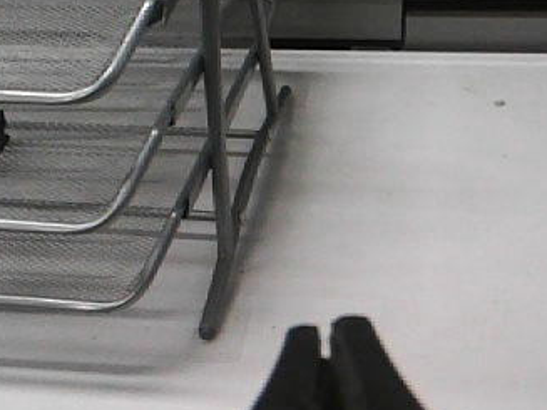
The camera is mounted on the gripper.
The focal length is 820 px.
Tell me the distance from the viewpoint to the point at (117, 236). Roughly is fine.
53 centimetres.
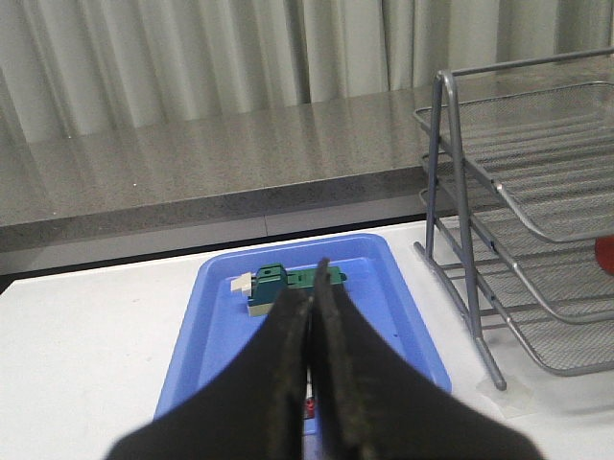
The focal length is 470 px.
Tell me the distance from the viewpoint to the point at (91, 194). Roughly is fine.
80 centimetres.
